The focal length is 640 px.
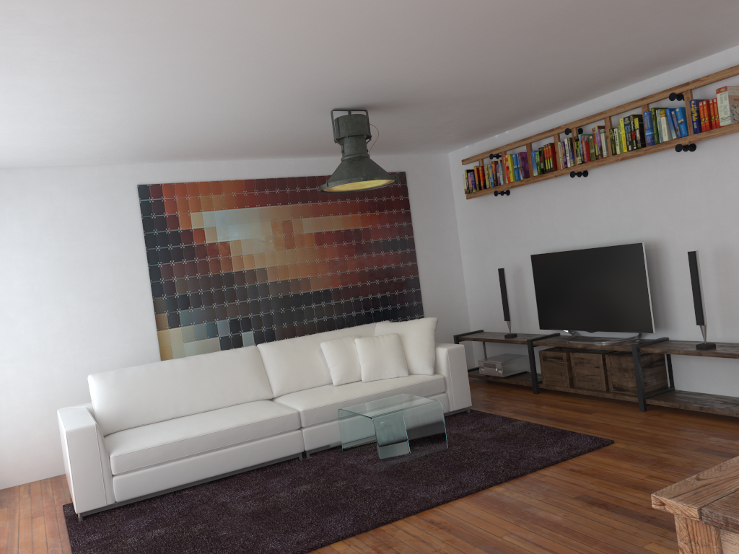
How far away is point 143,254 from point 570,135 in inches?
153

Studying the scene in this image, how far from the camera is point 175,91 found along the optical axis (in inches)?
146

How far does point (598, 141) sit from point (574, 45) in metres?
1.51

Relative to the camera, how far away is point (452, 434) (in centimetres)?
482

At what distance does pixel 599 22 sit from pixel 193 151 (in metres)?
3.34

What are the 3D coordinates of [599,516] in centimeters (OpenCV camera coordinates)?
(112, 117, 312)

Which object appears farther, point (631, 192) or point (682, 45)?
point (631, 192)

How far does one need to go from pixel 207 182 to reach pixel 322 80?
2.36 meters

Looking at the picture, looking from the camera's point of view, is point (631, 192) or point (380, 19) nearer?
point (380, 19)

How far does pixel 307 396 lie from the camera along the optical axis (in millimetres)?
4993

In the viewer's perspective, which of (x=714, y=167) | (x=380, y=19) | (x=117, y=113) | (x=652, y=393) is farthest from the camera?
(x=652, y=393)

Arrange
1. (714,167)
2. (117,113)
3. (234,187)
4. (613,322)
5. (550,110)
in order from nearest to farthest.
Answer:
(117,113) → (714,167) → (613,322) → (550,110) → (234,187)

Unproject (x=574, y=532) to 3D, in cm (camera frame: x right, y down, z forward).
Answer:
(96, 119, 299)

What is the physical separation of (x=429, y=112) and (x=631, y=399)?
2740mm

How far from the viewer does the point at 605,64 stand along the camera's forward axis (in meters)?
4.33

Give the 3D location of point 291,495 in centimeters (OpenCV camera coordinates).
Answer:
(-48, 135, 394)

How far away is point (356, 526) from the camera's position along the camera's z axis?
3330mm

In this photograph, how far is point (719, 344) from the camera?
15.0ft

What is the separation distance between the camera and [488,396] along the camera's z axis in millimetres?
6021

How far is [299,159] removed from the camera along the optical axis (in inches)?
249

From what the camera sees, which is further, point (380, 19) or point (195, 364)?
point (195, 364)

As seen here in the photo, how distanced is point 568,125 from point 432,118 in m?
1.17

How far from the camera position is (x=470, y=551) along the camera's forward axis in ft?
9.63
